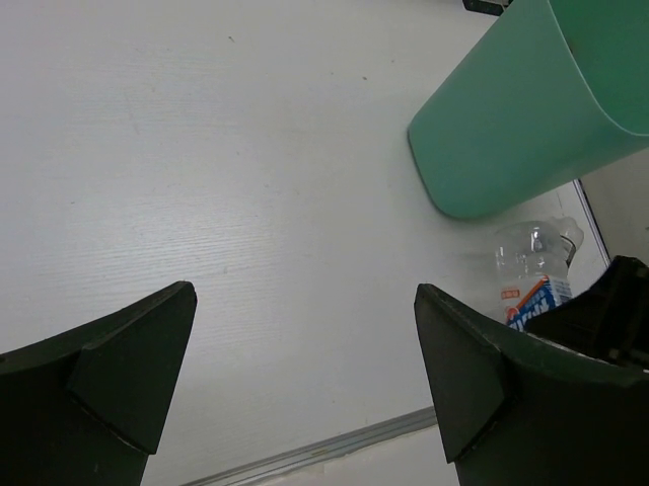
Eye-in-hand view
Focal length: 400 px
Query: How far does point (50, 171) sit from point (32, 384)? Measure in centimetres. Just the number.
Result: 42.6
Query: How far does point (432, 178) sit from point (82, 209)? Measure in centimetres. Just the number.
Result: 43.5
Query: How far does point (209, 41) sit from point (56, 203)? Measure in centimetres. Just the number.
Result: 28.8
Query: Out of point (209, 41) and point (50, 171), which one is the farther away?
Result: point (209, 41)
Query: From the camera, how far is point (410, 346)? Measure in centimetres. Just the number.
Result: 50.3
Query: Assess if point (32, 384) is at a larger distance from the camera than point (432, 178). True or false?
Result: false
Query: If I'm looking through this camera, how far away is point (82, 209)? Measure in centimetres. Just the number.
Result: 41.2
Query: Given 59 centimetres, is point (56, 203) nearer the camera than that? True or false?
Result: true
